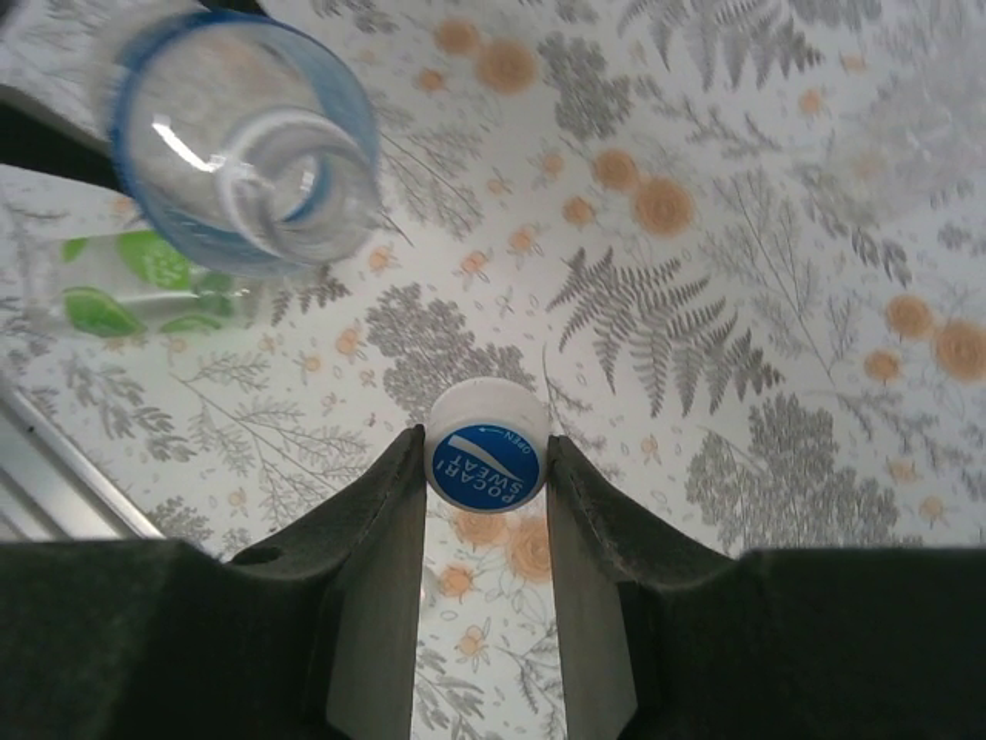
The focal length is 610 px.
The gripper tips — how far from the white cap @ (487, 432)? 1.9cm
